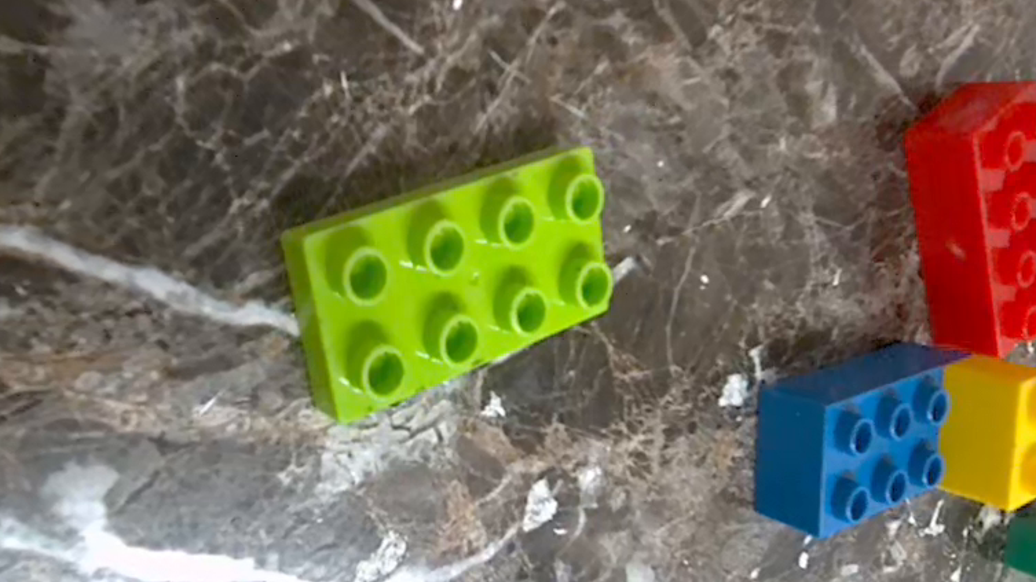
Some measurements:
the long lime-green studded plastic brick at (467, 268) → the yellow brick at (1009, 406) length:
6 inches
